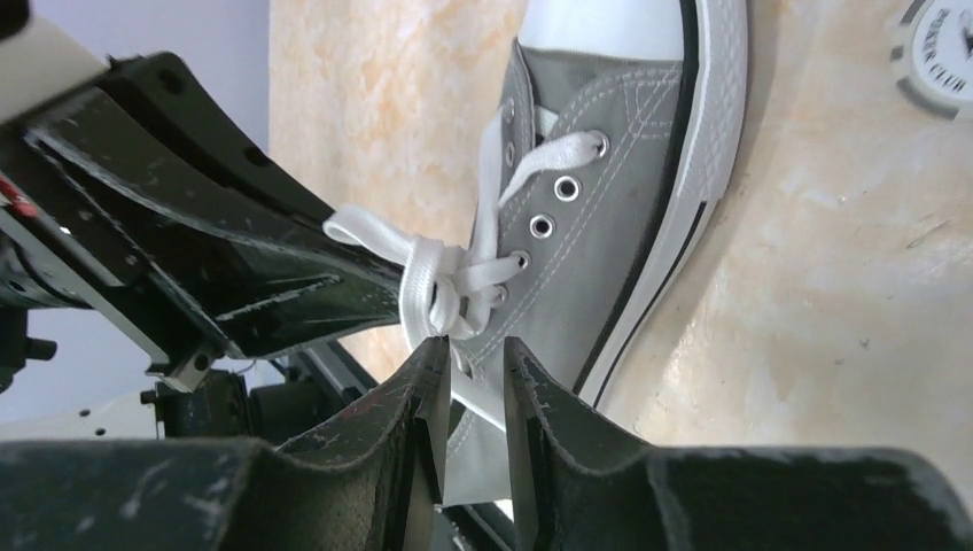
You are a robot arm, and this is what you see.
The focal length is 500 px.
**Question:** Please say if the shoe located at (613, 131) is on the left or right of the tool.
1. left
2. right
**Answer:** 2

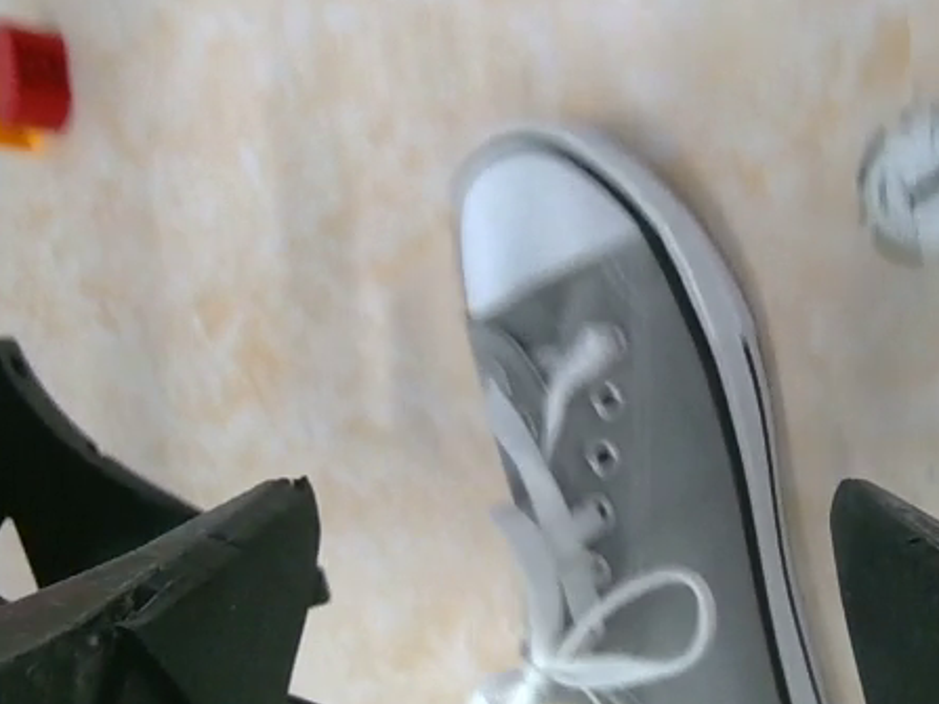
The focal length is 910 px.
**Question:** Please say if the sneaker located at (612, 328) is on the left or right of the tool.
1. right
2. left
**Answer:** 1

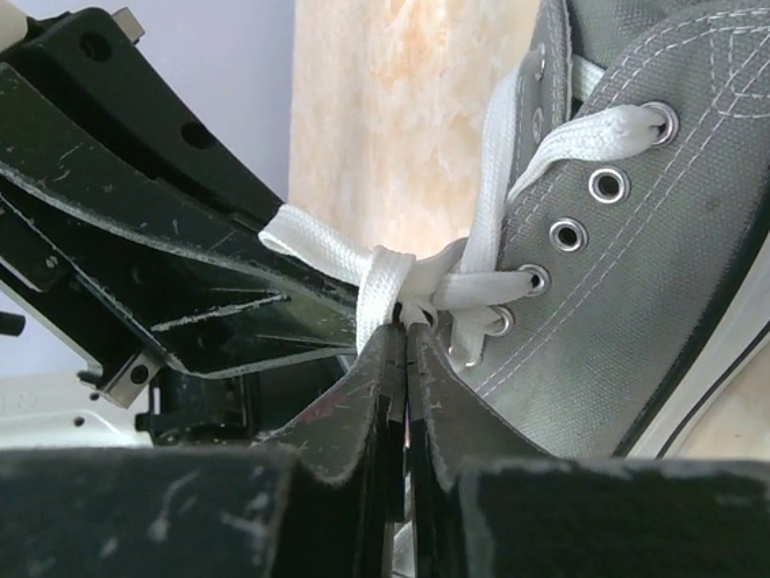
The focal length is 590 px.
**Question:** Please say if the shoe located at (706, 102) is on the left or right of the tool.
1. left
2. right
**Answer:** 2

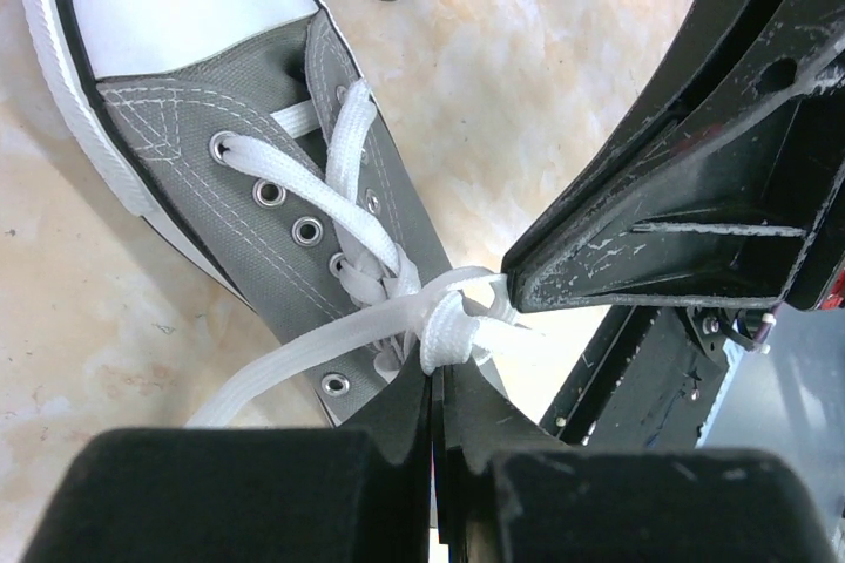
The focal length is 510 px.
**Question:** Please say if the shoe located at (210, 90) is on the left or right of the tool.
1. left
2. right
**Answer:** 1

